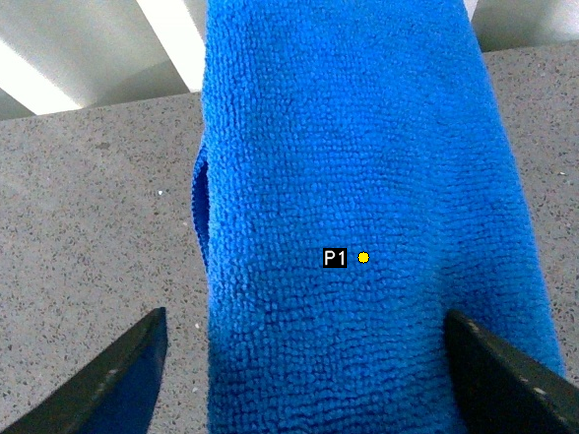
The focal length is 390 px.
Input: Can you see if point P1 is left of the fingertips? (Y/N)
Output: N
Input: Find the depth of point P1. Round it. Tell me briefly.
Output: I'd say 9 centimeters.
